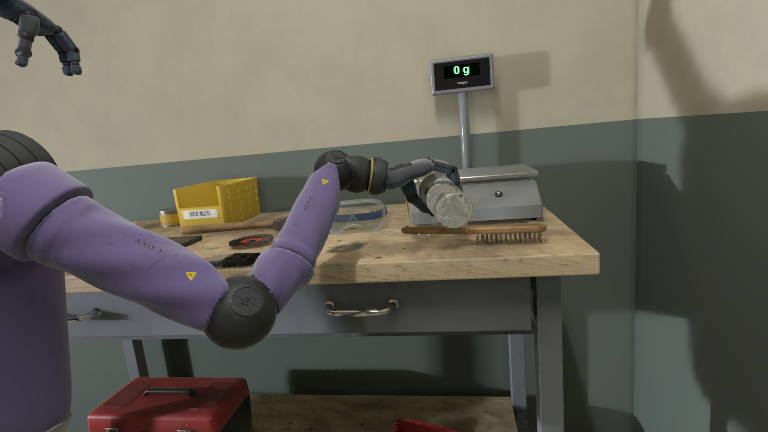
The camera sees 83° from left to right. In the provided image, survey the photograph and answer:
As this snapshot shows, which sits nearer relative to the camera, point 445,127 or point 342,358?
point 445,127

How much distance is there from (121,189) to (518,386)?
151.8 centimetres

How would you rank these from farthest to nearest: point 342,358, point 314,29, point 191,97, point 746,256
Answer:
point 342,358 > point 191,97 > point 314,29 > point 746,256

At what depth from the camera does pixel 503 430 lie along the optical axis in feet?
4.134

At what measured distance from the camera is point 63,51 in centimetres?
84.4

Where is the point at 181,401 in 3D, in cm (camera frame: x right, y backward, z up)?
(-58.2, -124.2, -53.3)

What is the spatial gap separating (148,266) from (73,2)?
4.763 ft

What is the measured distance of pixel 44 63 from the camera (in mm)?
1505

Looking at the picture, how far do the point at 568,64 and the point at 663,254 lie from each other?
1.921ft

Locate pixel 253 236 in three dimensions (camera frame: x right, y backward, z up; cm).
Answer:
(-31.3, -103.5, -4.9)

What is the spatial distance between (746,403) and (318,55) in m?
1.354

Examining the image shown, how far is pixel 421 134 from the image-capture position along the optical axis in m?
1.350

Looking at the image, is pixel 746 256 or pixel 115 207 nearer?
pixel 746 256

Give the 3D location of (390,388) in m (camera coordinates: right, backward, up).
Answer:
(0.023, -1.536, -0.613)

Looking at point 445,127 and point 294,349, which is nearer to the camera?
point 445,127

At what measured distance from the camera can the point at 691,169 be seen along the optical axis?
975 mm

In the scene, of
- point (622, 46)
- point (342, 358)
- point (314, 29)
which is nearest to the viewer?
point (622, 46)

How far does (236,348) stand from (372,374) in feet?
3.587

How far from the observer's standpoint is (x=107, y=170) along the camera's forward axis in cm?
154.7

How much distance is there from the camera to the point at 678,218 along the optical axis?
1.047 m

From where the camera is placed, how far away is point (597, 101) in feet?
4.111

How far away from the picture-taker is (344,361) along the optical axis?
1.545 m

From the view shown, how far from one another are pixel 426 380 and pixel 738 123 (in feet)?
3.761
